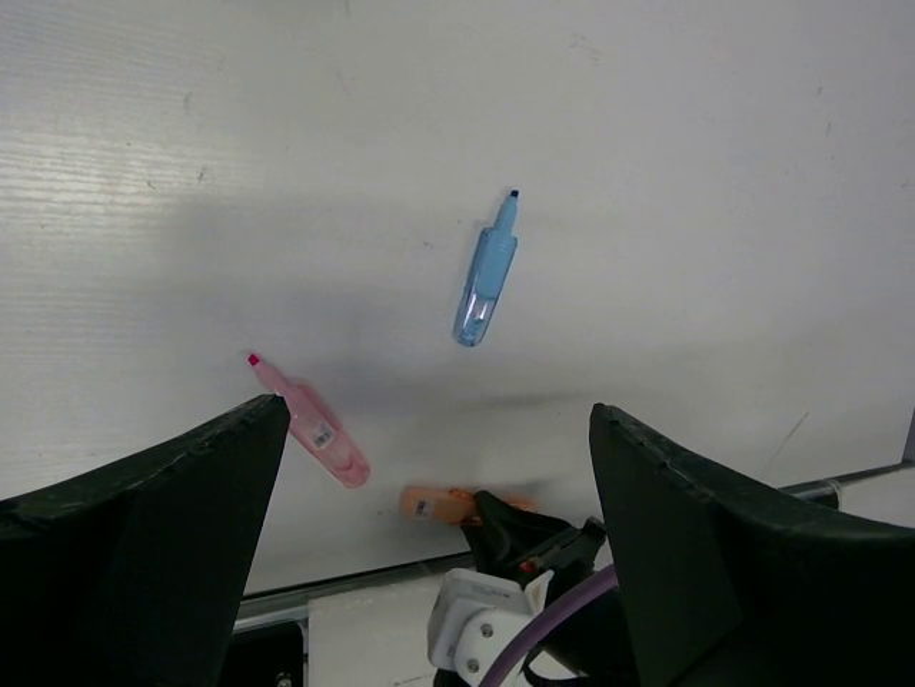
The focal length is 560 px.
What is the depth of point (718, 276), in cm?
50.3
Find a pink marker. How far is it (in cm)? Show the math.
Pixel: (316, 428)
Edge pixels: (264, 360), (357, 485)
Apparent size = √((357 − 264)² + (485 − 360)²) = 156 px
Actual size ≈ 10.7 cm
Depth = focal length × actual size / apparent size = 560 × 10.7 / 156 = 38.4 cm
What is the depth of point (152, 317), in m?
0.319
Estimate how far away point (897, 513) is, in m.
0.718
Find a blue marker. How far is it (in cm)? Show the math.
Pixel: (493, 254)
Edge pixels: (463, 345), (515, 190)
Apparent size = √((515 − 463)² + (345 − 190)²) = 163 px
Actual size ≈ 11.4 cm
Depth = focal length × actual size / apparent size = 560 × 11.4 / 163 = 39.2 cm
